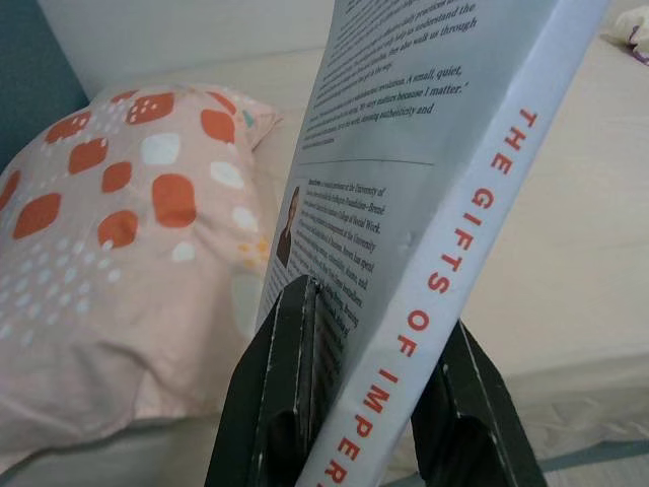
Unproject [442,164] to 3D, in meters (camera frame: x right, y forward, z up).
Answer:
(0.020, 0.072, 0.014)

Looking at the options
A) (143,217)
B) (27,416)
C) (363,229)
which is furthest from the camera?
(143,217)

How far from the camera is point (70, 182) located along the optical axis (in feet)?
1.619

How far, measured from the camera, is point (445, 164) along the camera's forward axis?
7.1 cm

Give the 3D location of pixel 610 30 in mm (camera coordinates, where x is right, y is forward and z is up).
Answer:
(665, 955, 492)

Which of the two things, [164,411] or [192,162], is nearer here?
[164,411]

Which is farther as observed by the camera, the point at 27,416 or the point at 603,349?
the point at 603,349

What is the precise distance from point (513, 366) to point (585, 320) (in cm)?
10.8

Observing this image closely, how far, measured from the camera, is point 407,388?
0.217 ft

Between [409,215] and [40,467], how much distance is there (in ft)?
1.626

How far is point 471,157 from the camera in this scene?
0.216ft

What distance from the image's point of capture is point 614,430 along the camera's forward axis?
0.564m

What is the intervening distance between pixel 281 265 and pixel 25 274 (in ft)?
1.192

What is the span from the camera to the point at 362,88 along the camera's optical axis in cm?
13.1

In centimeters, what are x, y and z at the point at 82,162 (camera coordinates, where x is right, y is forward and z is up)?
(-30.0, 51.1, 9.9)

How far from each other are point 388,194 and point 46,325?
40.0 centimetres

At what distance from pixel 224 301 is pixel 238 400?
0.354 m

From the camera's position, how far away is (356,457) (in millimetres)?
66

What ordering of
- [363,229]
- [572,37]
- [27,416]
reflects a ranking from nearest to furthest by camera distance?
[572,37] < [363,229] < [27,416]

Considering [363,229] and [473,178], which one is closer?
[473,178]

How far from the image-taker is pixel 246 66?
930mm

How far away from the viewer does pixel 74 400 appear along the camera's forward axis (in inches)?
14.08

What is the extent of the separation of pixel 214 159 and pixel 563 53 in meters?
0.500
